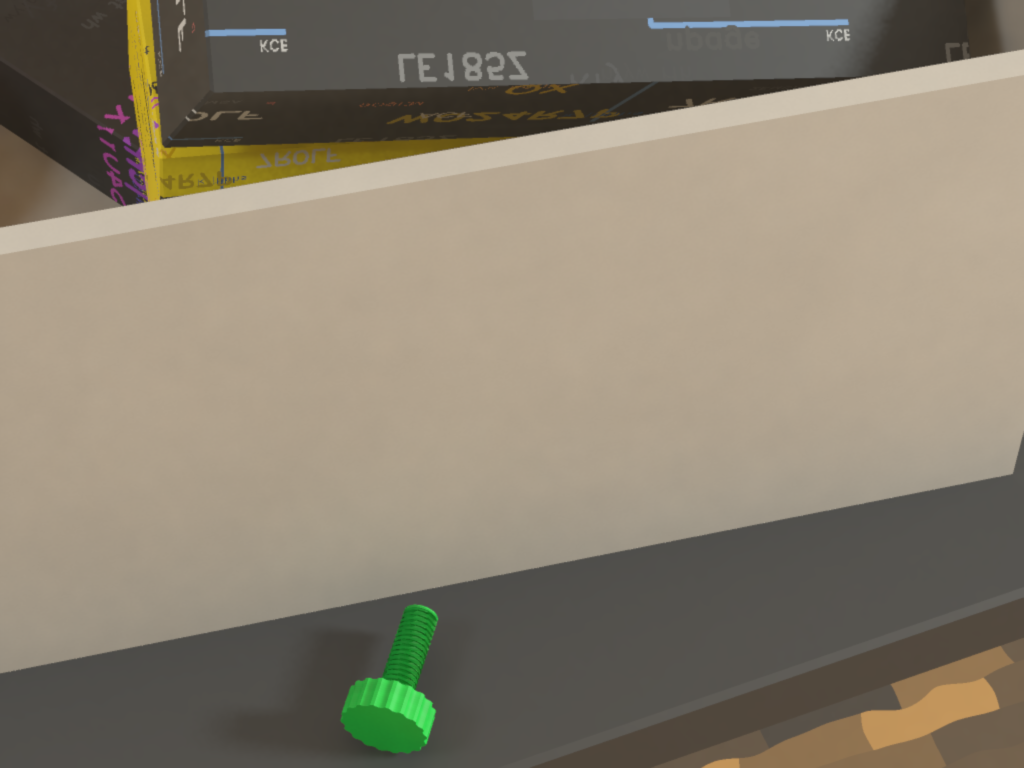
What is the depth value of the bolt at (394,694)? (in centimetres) The depth of the bolt at (394,694) is 65.4 centimetres.
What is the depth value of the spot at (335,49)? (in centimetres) The depth of the spot at (335,49) is 58.0 centimetres.
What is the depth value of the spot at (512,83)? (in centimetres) The depth of the spot at (512,83) is 59.3 centimetres.
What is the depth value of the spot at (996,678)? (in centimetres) The depth of the spot at (996,678) is 163.1 centimetres.
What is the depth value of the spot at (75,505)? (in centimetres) The depth of the spot at (75,505) is 63.4 centimetres.
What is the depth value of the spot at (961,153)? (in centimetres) The depth of the spot at (961,153) is 60.4 centimetres.
